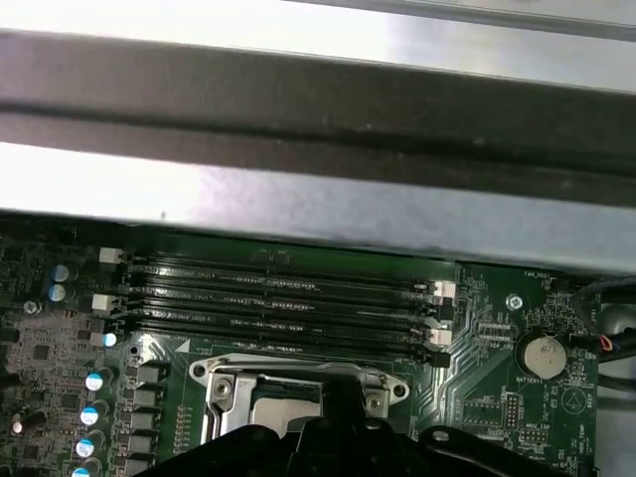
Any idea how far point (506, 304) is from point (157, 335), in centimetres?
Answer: 16.7
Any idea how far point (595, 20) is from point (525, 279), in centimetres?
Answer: 15.7
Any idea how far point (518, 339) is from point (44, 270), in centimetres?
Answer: 22.9
